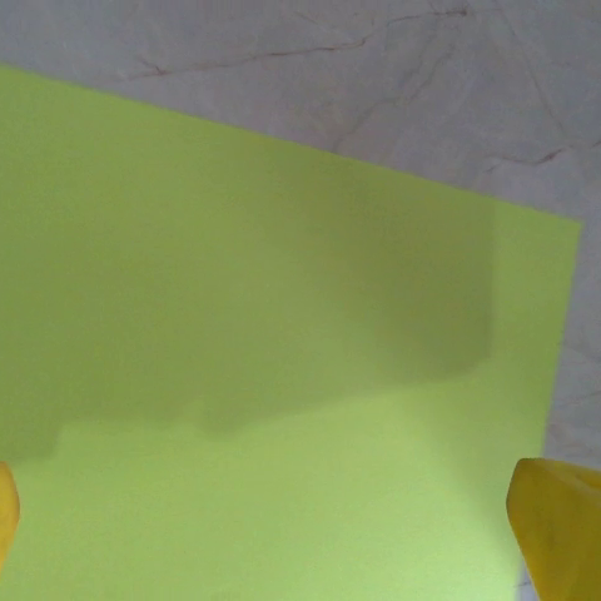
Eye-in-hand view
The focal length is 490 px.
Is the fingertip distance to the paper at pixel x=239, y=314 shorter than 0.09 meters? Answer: yes
